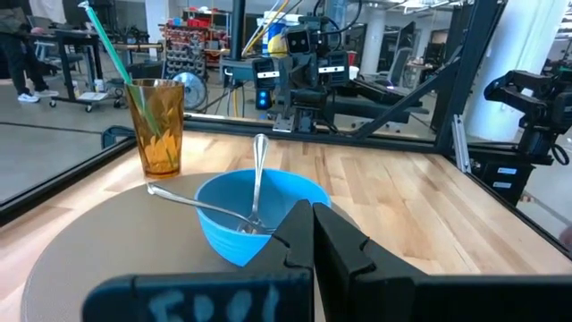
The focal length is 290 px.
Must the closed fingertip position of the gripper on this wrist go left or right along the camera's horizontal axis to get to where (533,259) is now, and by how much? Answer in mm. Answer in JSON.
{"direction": "right", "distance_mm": 252}

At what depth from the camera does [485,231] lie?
344 millimetres

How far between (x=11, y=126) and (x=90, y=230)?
2961mm

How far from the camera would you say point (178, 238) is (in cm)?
29.7

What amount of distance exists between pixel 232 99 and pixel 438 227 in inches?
23.62

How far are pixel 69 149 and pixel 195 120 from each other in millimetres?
2082

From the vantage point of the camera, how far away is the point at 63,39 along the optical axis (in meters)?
3.258

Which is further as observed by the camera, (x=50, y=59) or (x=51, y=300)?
(x=50, y=59)

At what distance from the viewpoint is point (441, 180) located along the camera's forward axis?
17.58 inches

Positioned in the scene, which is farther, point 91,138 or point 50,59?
point 50,59

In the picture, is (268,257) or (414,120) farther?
(414,120)

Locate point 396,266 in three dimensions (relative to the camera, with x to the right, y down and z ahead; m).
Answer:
(0.023, 0.022, 0.061)

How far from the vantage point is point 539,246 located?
327 millimetres

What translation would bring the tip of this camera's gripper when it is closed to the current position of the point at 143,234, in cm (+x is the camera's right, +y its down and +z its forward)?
(-16.1, 5.5, 18.9)

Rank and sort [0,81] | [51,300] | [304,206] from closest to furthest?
1. [304,206]
2. [51,300]
3. [0,81]

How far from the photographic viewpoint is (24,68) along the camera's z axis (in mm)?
3257

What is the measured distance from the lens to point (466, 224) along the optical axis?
35.2cm

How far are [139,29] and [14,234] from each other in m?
4.080

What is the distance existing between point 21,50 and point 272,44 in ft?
13.462

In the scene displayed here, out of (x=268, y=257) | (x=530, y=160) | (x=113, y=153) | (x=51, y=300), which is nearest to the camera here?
(x=268, y=257)

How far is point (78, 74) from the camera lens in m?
3.572

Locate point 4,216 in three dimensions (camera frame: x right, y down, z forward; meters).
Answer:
(-0.303, 0.056, 0.306)

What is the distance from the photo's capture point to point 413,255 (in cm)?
30.0

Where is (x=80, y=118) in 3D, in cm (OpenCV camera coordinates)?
(-192.1, -41.7, 264.9)

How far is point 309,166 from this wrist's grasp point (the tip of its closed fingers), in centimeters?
34.7

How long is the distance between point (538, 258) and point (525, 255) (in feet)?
0.038

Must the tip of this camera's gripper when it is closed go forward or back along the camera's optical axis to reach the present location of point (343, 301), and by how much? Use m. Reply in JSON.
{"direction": "back", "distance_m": 0.043}
